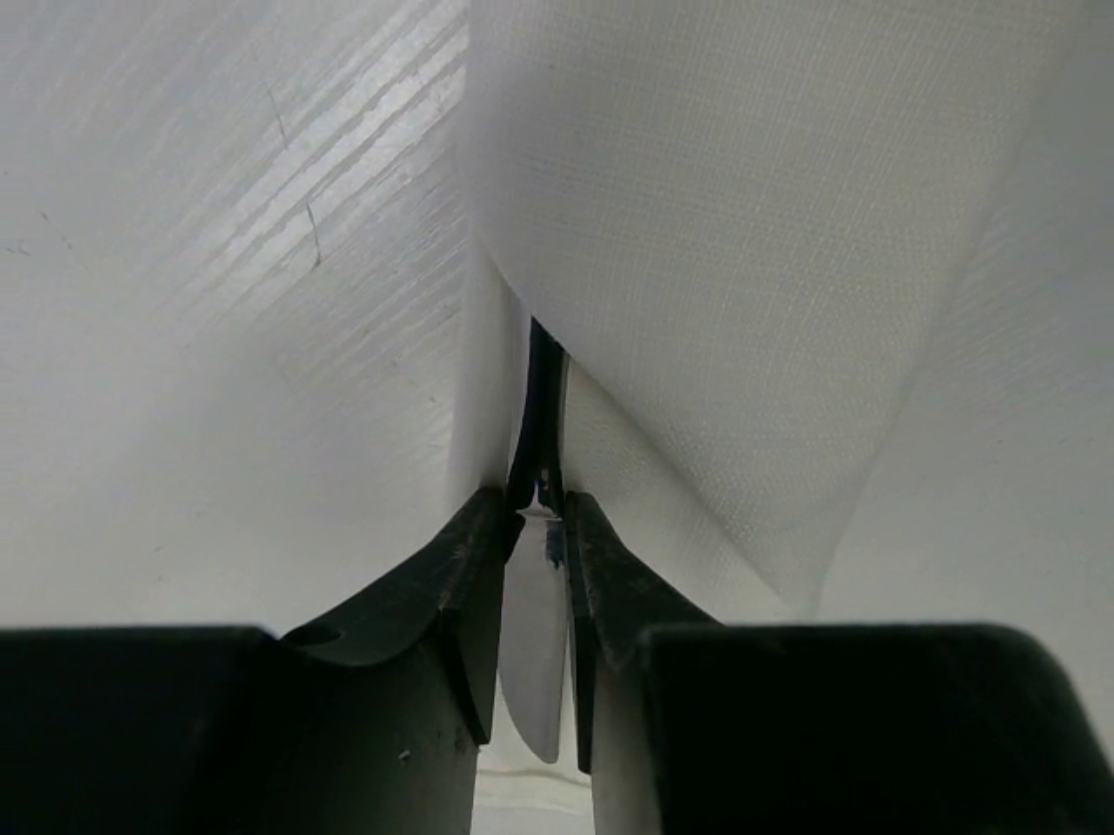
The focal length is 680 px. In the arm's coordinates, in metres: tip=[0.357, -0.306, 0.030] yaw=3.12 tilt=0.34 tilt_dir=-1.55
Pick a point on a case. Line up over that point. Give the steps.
Case: at (731, 261)
Where the gripper would land: (536, 485)
Gap right in the image ≈ 0.039 m
Gap up in the image ≈ 0.051 m
Image right, in the arm's axes = (cos(yaw), sin(yaw)) = (cos(3.12), sin(3.12)) = (-1.000, 0.022)
Image up, in the arm's axes = (-sin(yaw), cos(yaw)) = (-0.022, -1.000)
Move = gap right × image right + gap up × image up = 0.039 × (-1.000, 0.022) + 0.051 × (-0.022, -1.000) = (-0.040, -0.050) m
Goal = tip + move = (0.357, -0.306) + (-0.040, -0.050) = (0.317, -0.356) m
Length of the move = √((-0.040)² + (-0.050)²) = 0.064 m
Lined up already (within 0.02 m)? 0.064 ≥ 0.02, so no
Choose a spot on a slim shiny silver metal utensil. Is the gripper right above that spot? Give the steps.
Slim shiny silver metal utensil: at (533, 661)
Where the gripper would land: (536, 485)
Gap right in the image ≈ -0.003 m
Gap up in the image ≈ -0.062 m
Image right, in the arm's axes = (cos(yaw), sin(yaw)) = (cos(3.12), sin(3.12)) = (-1.000, 0.022)
Image up, in the arm's axes = (-sin(yaw), cos(yaw)) = (-0.022, -1.000)
Move = gap right × image right + gap up × image up = -0.003 × (-1.000, 0.022) + (-0.062) × (-0.022, -1.000) = (0.004, 0.062) m
Goal = tip + move = (0.357, -0.306) + (0.004, 0.062) = (0.361, -0.244) m
Length of the move = √(0.004² + 0.062²) = 0.062 m
Lined up (within 0.02 m)? 0.062 ≥ 0.02, so no
